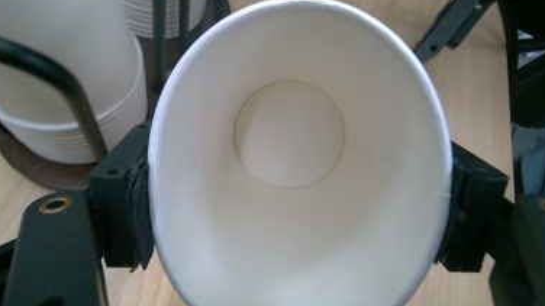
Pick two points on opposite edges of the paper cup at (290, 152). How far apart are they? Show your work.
Actual size ≈ 7.0 cm
Edges: (150, 152), (450, 152)
Apparent size = 450 - 150 = 300 px
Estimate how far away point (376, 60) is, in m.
0.079
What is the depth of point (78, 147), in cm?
16.2
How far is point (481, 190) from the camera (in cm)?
6.7
